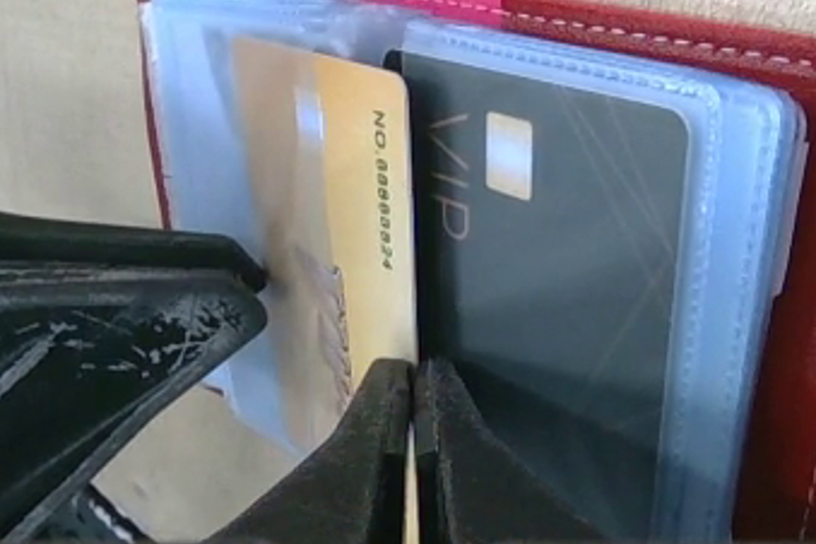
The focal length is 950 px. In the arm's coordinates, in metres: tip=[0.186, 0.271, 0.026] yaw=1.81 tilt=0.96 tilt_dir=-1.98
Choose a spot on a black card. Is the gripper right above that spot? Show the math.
Black card: at (562, 290)
Spot straight below the gripper: (480, 350)
Error right in the image ≈ 0.026 m
Error up in the image ≈ 0.021 m
Image right, in the arm's axes = (cos(yaw), sin(yaw)) = (cos(1.81), sin(1.81)) = (-0.237, 0.972)
Image up, in the arm's axes = (-sin(yaw), cos(yaw)) = (-0.972, -0.237)
Move = error right × image right + error up × image up = 0.026 × (-0.237, 0.972) + 0.021 × (-0.972, -0.237) = (-0.027, 0.020) m
Target = tip + move = (0.186, 0.271) + (-0.027, 0.020) = (0.159, 0.291) m
Distance to move = √((-0.027)² + 0.020²) = 0.034 m
Lined up (within 0.02 m)? 0.034 ≥ 0.02, so no
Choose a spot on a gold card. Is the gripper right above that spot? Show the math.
Gold card: at (357, 229)
Spot straight below the gripper: (480, 350)
Error right in the image ≈ -0.013 m
Error up in the image ≈ 0.021 m
Image right, in the arm's axes = (cos(yaw), sin(yaw)) = (cos(1.81), sin(1.81)) = (-0.237, 0.972)
Image up, in the arm's axes = (-sin(yaw), cos(yaw)) = (-0.972, -0.237)
Move = error right × image right + error up × image up = -0.013 × (-0.237, 0.972) + 0.021 × (-0.972, -0.237) = (-0.017, -0.018) m
Target = tip + move = (0.186, 0.271) + (-0.017, -0.018) = (0.169, 0.253) m
Distance to move = √((-0.017)² + (-0.018)²) = 0.025 m
Lined up (within 0.02 m)? 0.025 ≥ 0.02, so no
